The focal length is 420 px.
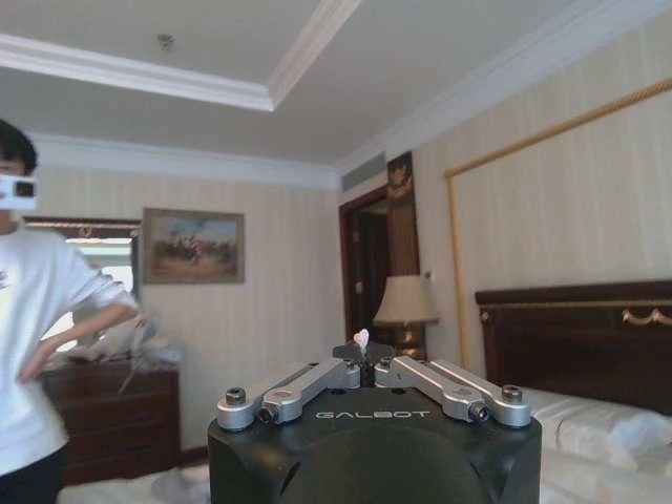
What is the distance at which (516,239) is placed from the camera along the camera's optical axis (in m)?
2.277

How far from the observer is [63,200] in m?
2.999

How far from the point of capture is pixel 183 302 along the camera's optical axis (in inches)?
130.42

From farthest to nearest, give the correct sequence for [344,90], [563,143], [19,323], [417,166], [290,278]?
[290,278] → [417,166] → [344,90] → [563,143] → [19,323]

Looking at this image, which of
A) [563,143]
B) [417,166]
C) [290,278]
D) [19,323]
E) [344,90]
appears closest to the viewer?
[19,323]

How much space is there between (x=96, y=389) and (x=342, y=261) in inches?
88.10

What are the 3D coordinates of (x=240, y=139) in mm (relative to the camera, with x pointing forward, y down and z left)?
(3279, -943, 768)

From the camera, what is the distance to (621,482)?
106.2 cm

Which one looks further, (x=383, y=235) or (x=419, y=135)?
(x=383, y=235)

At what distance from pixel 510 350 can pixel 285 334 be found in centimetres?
202.5

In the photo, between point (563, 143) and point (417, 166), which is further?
point (417, 166)

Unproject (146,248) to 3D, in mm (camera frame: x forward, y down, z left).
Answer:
(3224, -74, 1496)

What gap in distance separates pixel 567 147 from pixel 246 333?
2.707m

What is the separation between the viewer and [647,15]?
1.733 metres

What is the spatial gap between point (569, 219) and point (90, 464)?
10.022ft

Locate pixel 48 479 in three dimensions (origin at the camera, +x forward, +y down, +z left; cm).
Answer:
(105.0, 56.7, 73.9)

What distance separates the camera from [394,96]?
2.732 metres

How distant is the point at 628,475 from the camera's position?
43.59 inches

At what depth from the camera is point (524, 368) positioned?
2.169 meters

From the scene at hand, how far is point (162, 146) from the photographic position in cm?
329.2

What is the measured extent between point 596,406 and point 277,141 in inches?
108.59

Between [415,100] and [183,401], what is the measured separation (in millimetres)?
2837
